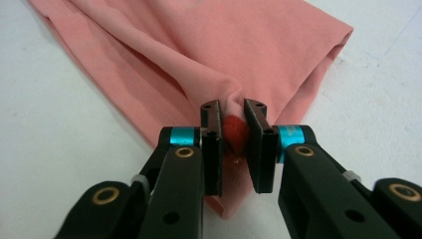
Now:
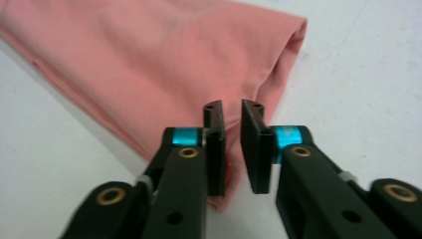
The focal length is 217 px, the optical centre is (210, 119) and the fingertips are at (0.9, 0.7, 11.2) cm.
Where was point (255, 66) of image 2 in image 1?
[287, 69]
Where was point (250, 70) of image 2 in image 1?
[281, 72]
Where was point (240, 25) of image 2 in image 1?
[279, 20]
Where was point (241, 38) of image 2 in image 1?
[277, 32]
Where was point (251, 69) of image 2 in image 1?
[282, 71]
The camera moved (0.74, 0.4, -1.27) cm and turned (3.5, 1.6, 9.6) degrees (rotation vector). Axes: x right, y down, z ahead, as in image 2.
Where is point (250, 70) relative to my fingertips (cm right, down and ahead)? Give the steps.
Match in image 1: (281, 72)
Lens distortion: small, but the point shifts too little to triangulate reliably
Estimated depth ≈ 13.4 cm
Right of the camera = (x - centre x) · depth / focal length = (250 - 210) · 13.4 / 217 = 2.5 cm
Down from the camera = (y - centre y) · depth / focal length = (70 - 119) · 13.4 / 217 = -3.0 cm
From the fingertips = (right, down, depth) - fingertips = (2.5, -3.0, 13.4) - (0.9, 0.7, 11.2) = (1.6, -3.7, 2.2) cm
Would the fingertips close on that exact spot? no
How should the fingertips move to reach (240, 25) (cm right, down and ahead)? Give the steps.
Match in image 1: (279, 20)
Lens distortion: small
With the camera's turn undone = (279, 20) rotated by (-3.5, -1.6, -9.6) degrees = (255, 27)
Parallax in x = 255 - 240 = 15 px
Pixels from centre = 255 - 210 = 45 px
Depth = (focal length · move right - pixels from centre · move ahead) / parallax = (217 · 0.74 - 45 · (-1.27)) / 15 = (160.58 - (-57.15)) / 15 = 217.73 / 15 = 14.5 cm
Right of the camera = (x - centre x) · depth / focal length = (240 - 210) · 14.5 / 217 = 2.0 cm
Down from the camera = (y - centre y) · depth / focal length = (25 - 119) · 14.5 / 217 = -6.3 cm
From the fingertips = (right, down, depth) - fingertips = (2.0, -6.3, 14.5) - (0.9, 0.7, 11.2) = (1.1, -7.0, 3.3) cm
Would the fingertips close on that exact spot? no
